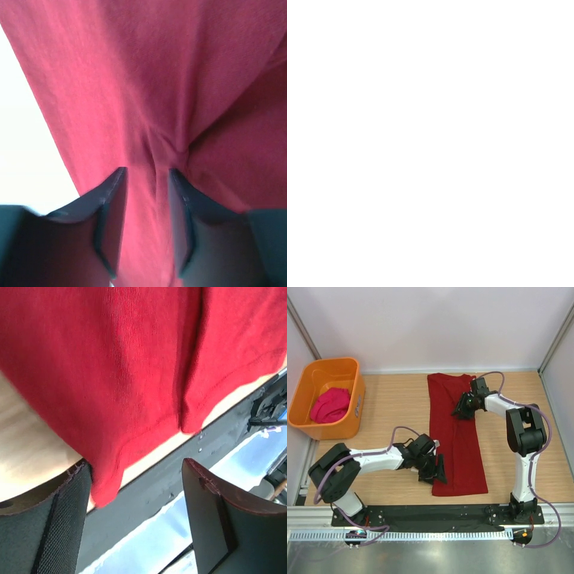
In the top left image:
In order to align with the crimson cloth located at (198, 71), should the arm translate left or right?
Right

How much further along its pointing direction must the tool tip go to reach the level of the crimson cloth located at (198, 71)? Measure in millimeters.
About 14 mm

